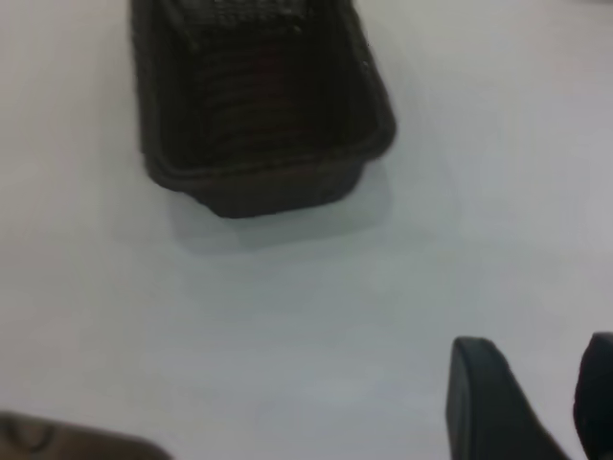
For this image, determine the depth of the point at (226, 316). Use m. Leave out the unit. 0.474
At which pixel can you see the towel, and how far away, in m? Not in frame.
Any basket in view? Yes.
Please tell me the depth of the point at (521, 344) as seen from the camera. Use m. Leave out the unit. 0.461
